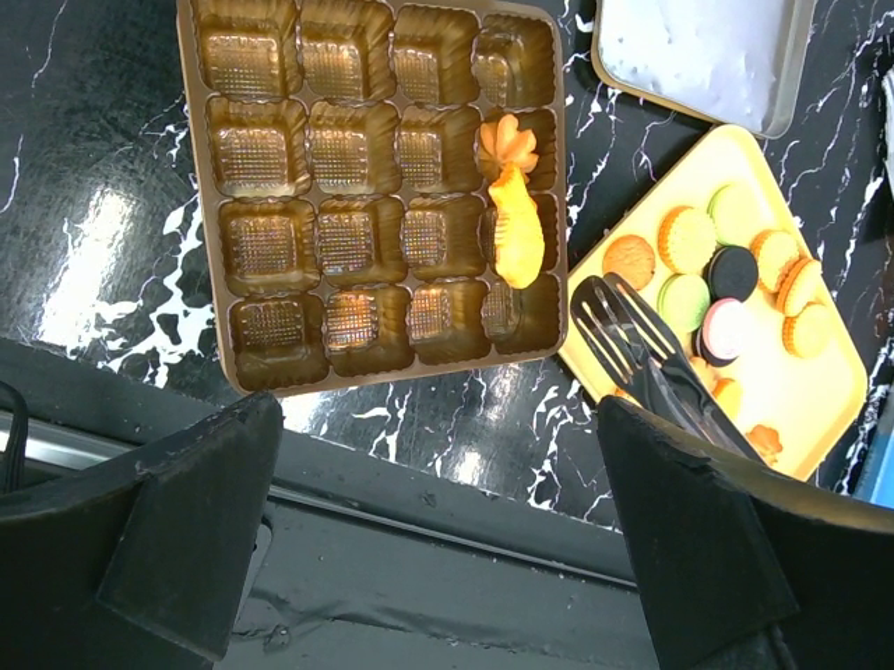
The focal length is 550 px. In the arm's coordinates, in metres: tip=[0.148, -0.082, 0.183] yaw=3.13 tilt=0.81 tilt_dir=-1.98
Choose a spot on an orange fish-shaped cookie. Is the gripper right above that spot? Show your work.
Orange fish-shaped cookie: pixel (517, 231)
Spot straight below the gripper: (334, 336)
Offset right in the picture ≈ 0.084 m
Offset up in the picture ≈ 0.057 m
Picture right, in the arm's axes = (cos(yaw), sin(yaw)) = (cos(3.13), sin(3.13)) = (-1.000, 0.012)
Picture up, in the arm's axes = (-sin(yaw), cos(yaw)) = (-0.012, -1.000)
Move = offset right · picture right + offset up · picture up = 0.084 · (-1.000, 0.012) + 0.057 · (-0.012, -1.000) = (-0.085, -0.056) m
New position = tip + move = (0.148, -0.082) + (-0.085, -0.056) = (0.063, -0.138) m
Length of the move = √((-0.085)² + (-0.056)²) = 0.102 m
Lined up (within 0.02 m)? 0.102 ≥ 0.02, so no
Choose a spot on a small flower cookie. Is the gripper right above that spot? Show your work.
Small flower cookie: pixel (506, 140)
Spot straight below the gripper: (334, 336)
Offset right in the picture ≈ 0.088 m
Offset up in the picture ≈ 0.106 m
Picture right, in the arm's axes = (cos(yaw), sin(yaw)) = (cos(3.13), sin(3.13)) = (-1.000, 0.012)
Picture up, in the arm's axes = (-sin(yaw), cos(yaw)) = (-0.012, -1.000)
Move = offset right · picture right + offset up · picture up = 0.088 · (-1.000, 0.012) + 0.106 · (-0.012, -1.000) = (-0.089, -0.105) m
New position = tip + move = (0.148, -0.082) + (-0.089, -0.105) = (0.059, -0.187) m
Length of the move = √((-0.089)² + (-0.105)²) = 0.138 m
Lined up (within 0.02 m)? 0.138 ≥ 0.02, so no
